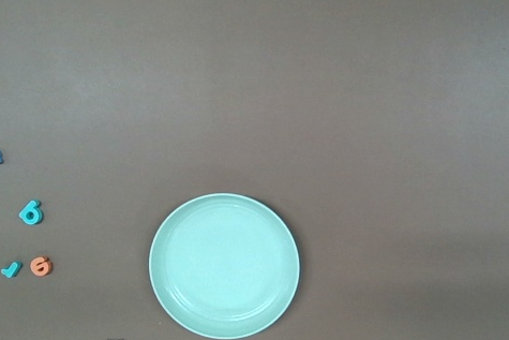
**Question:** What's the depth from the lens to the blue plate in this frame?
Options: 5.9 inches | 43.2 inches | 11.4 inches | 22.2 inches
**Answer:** 22.2 inches

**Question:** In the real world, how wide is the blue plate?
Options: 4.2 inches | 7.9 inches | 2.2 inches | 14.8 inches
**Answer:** 7.9 inches

